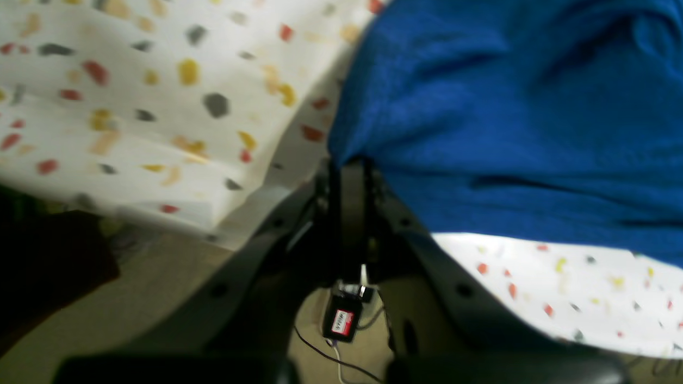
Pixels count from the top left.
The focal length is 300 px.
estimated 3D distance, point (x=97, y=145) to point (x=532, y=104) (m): 0.25
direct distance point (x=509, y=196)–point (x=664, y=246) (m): 0.11
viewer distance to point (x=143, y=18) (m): 0.16
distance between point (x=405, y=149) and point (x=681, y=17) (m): 0.17
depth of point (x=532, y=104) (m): 0.17
